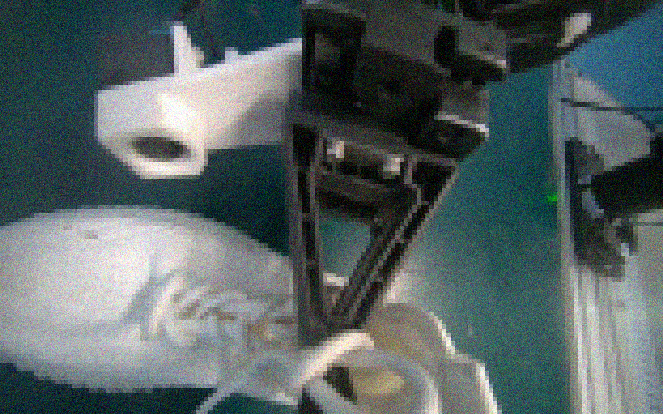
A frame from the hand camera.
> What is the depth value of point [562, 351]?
23.7 centimetres
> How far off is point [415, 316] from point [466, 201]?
20.6 centimetres
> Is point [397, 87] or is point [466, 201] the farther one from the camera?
point [466, 201]
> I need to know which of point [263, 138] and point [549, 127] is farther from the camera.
point [549, 127]
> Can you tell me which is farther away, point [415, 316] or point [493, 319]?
point [493, 319]
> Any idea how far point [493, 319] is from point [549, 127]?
32.6 centimetres
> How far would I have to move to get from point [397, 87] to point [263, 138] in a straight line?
6.6 centimetres
